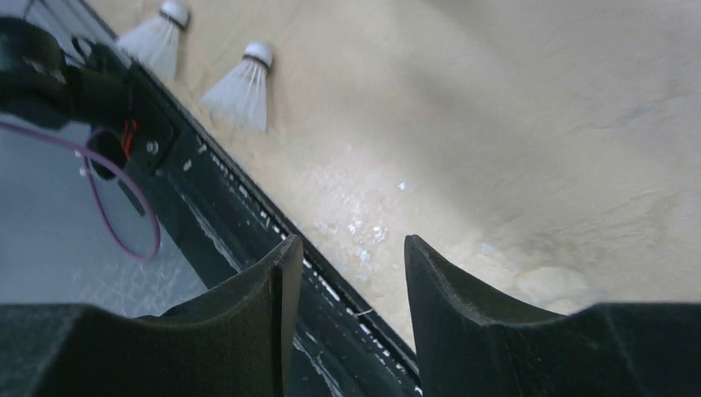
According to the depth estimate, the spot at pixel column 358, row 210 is 31.5 centimetres from the camera.
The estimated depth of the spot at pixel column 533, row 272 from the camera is 25.6 centimetres.
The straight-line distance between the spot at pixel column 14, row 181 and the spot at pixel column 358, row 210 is 60.1 centimetres.
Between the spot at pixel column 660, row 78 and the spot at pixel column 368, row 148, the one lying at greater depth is the spot at pixel column 368, row 148.
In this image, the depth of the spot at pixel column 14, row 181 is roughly 56.4 centimetres.
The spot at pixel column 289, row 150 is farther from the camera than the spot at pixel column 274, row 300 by 25.0 centimetres.
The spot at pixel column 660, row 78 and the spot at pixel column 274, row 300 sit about 27.0 centimetres from each other.
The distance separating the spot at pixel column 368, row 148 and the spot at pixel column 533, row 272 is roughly 16.1 centimetres.
